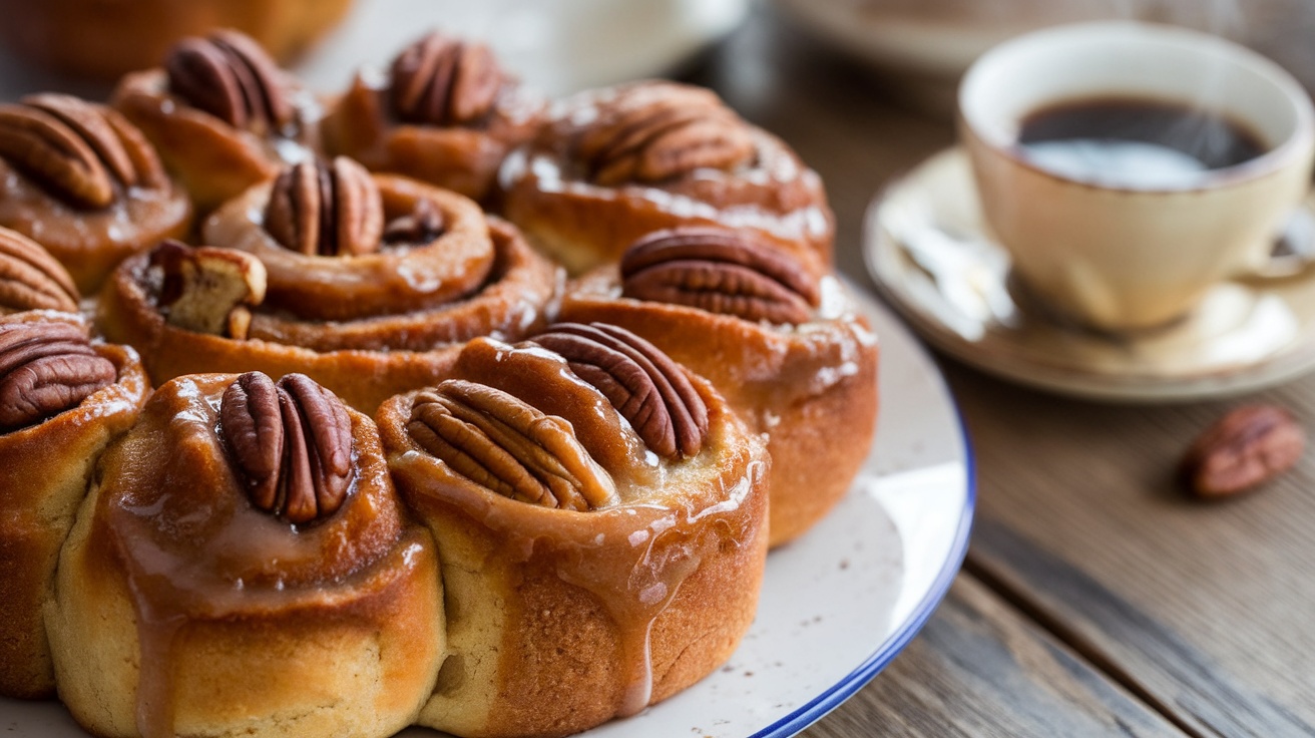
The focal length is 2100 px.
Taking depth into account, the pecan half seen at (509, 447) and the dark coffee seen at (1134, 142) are 211 millimetres apart.
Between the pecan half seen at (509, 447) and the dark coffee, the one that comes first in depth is the pecan half.
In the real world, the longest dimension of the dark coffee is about 56 millimetres.
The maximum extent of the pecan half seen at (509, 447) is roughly 34 millimetres.
